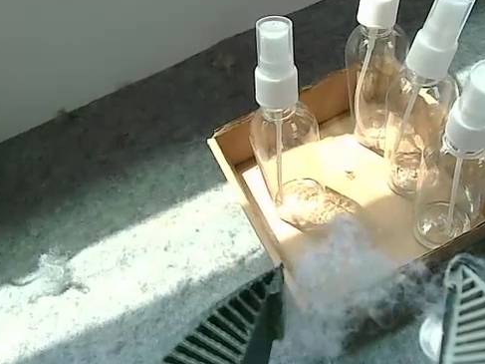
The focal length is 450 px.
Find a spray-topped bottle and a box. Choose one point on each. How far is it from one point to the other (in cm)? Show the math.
Spray-topped bottle: at (283, 128), depth ≈ 23.3 cm
Box: at (357, 177), depth ≈ 32.2 cm
Offset in the image plane ≈ 5.4 cm
Depth offset = 32.2 - 23.3 = 8.9 cm
Straight-line distance = √(offset in the image plane² + depth offset²) = √(5.4² + 8.9²) = 10.4 cm
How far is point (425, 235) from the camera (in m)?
0.28
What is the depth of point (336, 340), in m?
0.27
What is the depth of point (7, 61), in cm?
36.4
